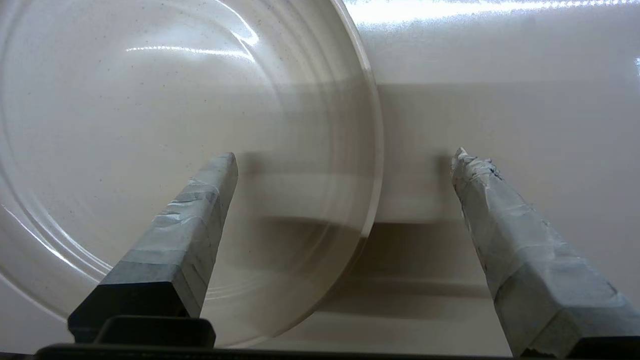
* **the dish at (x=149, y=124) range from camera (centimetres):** 15.3
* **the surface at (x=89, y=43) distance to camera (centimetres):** 14.1
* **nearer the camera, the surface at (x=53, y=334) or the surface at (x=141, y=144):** surface at (x=141, y=144)
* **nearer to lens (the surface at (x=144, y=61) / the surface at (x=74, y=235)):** surface at (x=144, y=61)
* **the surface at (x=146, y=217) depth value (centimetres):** 16.7
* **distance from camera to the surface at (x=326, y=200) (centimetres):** 15.6
